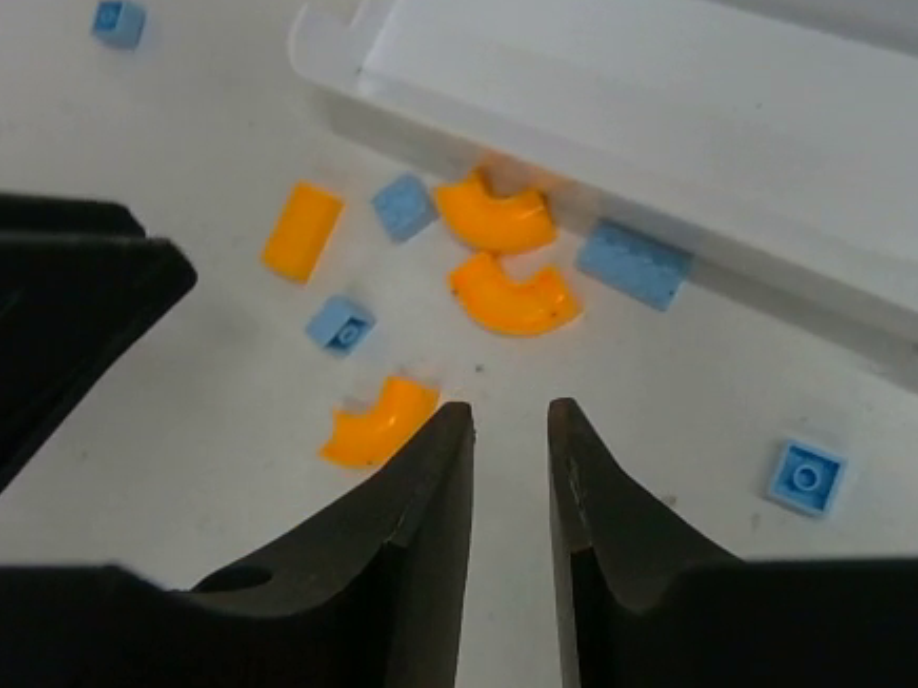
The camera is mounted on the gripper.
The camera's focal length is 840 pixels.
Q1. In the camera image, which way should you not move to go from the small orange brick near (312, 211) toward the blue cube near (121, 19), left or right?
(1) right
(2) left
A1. (1) right

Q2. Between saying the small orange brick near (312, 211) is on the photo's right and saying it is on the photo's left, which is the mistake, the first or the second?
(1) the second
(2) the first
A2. (2) the first

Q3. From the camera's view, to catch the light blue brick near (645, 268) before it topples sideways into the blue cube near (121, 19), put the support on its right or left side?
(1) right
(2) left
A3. (2) left

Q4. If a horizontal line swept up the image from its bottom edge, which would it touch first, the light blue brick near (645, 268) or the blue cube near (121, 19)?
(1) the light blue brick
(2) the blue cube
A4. (1) the light blue brick

